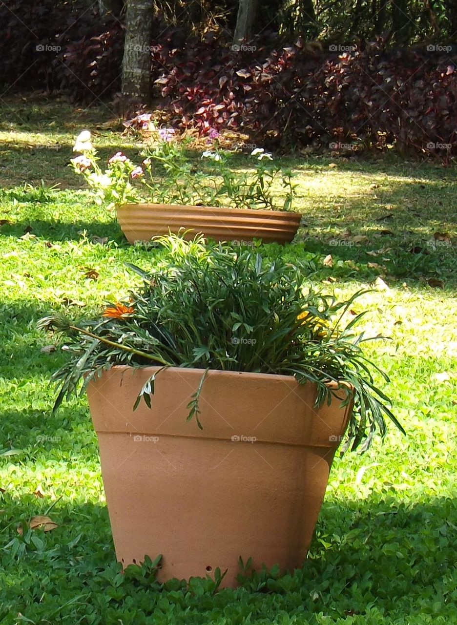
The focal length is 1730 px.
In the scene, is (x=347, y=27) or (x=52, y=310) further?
(x=347, y=27)

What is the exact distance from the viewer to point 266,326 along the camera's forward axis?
4906 mm

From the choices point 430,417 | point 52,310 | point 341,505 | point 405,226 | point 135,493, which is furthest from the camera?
point 405,226

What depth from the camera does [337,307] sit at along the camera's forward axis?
16.5ft

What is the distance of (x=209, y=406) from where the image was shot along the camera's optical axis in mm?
4668

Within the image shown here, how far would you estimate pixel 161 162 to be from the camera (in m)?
21.7

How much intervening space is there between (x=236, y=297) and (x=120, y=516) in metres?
0.71

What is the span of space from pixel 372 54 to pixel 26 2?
9.42 metres

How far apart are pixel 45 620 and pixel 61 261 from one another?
8746 millimetres

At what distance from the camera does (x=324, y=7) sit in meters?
34.4

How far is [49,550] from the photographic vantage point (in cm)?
543

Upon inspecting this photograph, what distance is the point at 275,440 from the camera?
4.71 m

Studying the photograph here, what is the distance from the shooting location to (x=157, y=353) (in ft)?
16.1

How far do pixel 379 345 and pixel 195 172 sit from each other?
10.8 metres

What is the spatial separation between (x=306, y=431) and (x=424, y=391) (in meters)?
4.17

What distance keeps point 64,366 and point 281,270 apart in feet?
2.42

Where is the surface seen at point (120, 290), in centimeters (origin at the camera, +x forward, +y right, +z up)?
(1176, -73, 15)

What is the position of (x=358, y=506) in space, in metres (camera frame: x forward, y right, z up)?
(6.27, 0.47, -0.70)

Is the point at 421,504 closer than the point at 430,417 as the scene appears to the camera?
Yes

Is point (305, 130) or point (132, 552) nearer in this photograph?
point (132, 552)

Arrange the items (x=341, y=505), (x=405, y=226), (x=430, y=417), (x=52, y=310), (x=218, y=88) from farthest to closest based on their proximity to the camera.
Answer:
(x=218, y=88), (x=405, y=226), (x=52, y=310), (x=430, y=417), (x=341, y=505)

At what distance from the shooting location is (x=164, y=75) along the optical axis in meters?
27.2

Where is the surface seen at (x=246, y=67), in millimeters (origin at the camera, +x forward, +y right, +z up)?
(26437, 280, 3747)
